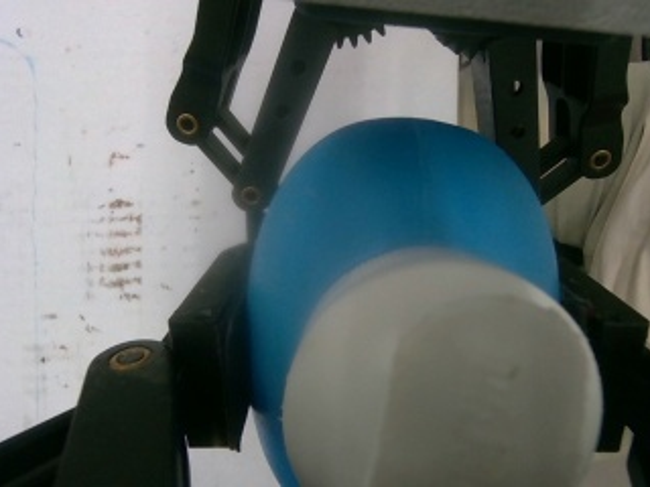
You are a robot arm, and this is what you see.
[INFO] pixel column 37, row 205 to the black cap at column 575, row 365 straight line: Not visible
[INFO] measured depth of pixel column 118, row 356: 7.2 centimeters
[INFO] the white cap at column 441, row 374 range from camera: 5.3 centimeters
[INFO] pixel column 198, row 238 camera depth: 31.7 centimeters
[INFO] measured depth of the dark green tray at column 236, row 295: No dark green tray in this image
